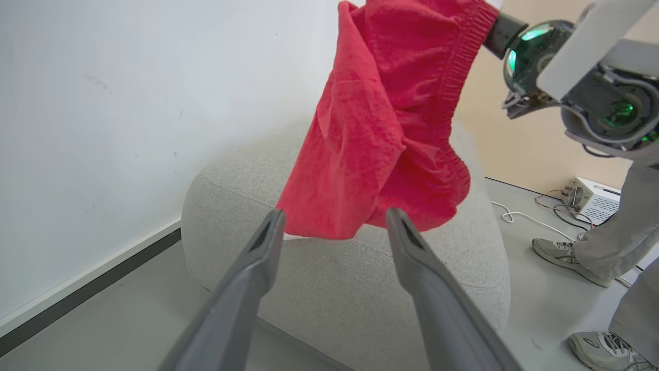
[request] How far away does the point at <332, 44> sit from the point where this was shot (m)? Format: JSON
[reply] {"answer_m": 1.150}
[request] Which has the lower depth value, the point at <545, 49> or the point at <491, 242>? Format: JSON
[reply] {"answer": "point at <545, 49>"}
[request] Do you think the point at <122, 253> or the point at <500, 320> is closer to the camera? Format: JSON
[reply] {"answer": "point at <500, 320>"}
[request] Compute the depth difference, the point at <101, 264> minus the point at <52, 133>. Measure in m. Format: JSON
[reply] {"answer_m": 0.142}
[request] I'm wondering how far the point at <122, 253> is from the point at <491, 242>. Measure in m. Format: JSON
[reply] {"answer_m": 0.761}
